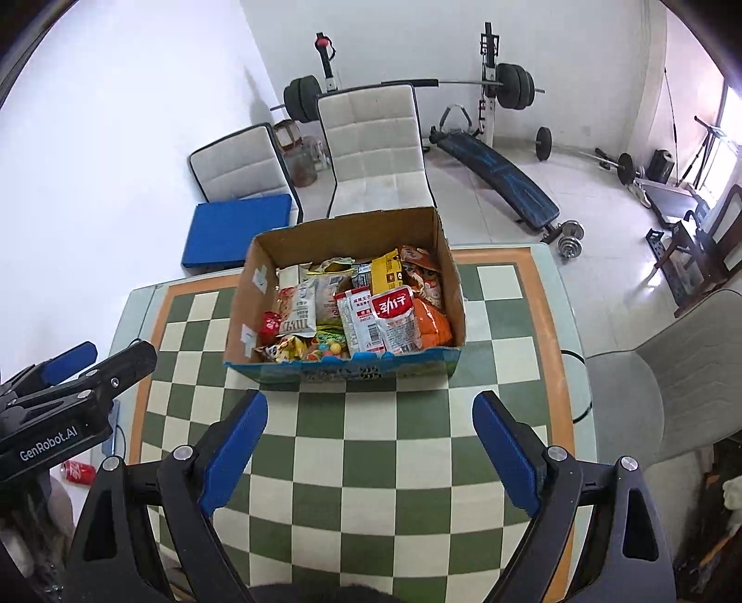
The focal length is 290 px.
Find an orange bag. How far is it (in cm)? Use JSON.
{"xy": [434, 327], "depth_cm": 37.9}
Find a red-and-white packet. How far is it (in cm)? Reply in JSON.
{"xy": [394, 320], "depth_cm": 42.6}
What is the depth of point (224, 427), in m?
0.083
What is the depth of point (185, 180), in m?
0.907
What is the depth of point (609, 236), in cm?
130.6
